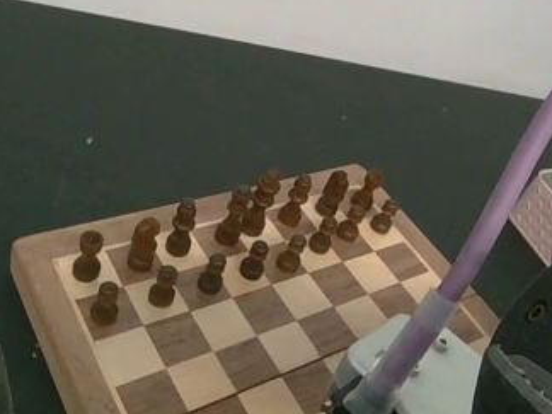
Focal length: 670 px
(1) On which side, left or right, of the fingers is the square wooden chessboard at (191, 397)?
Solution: Left
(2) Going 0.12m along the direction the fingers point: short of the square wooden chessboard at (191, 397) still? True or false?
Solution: True
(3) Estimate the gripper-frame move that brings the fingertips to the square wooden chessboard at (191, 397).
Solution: 0.031m left, then 0.202m down, then 0.199m forward
